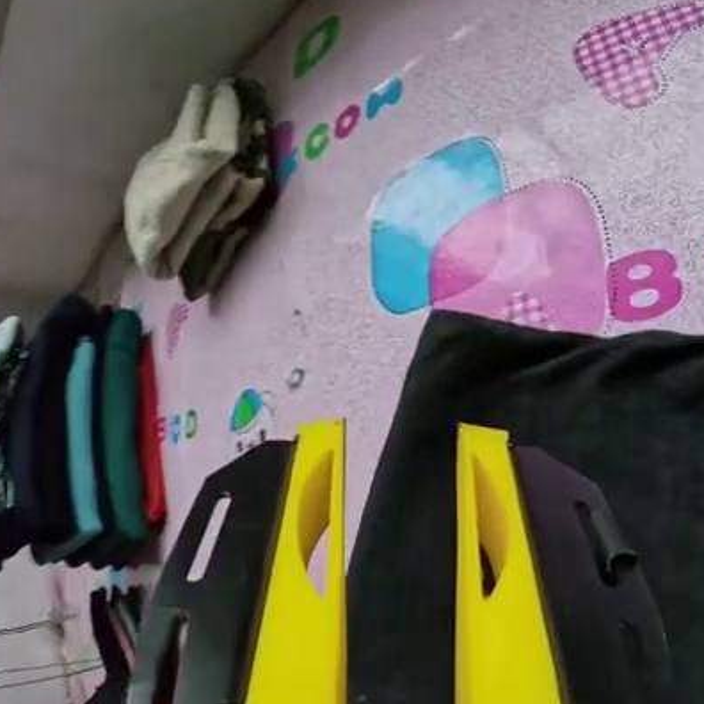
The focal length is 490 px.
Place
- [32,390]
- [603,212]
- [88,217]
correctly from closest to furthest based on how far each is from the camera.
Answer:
[603,212], [32,390], [88,217]

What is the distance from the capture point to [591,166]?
0.28 m

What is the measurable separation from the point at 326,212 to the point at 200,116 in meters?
0.25

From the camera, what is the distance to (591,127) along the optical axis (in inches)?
11.07

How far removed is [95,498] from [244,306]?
14.05 inches

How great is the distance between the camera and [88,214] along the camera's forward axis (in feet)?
3.94

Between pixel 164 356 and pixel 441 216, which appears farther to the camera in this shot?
pixel 164 356

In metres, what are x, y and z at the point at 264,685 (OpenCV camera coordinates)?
(-0.013, 0.045, 0.058)

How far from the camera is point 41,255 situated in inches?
53.72

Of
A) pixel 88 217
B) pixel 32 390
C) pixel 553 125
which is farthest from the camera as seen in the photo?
pixel 88 217

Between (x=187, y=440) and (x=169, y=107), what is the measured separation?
63.9cm

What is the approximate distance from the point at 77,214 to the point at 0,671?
149.6cm

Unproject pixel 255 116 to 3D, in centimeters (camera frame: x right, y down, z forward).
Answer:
(-13.1, -31.1, 62.1)

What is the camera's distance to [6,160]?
933 millimetres

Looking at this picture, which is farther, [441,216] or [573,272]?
[441,216]

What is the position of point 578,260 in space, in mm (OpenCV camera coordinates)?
(133, -57, 275)

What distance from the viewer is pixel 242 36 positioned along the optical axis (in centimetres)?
73.7

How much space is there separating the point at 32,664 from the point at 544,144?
2.05 metres

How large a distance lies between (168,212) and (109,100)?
1.564ft

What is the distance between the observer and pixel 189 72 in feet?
2.63

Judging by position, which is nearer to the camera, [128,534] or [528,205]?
[528,205]

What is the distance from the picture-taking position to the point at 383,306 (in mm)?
402

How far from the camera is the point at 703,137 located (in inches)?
8.78
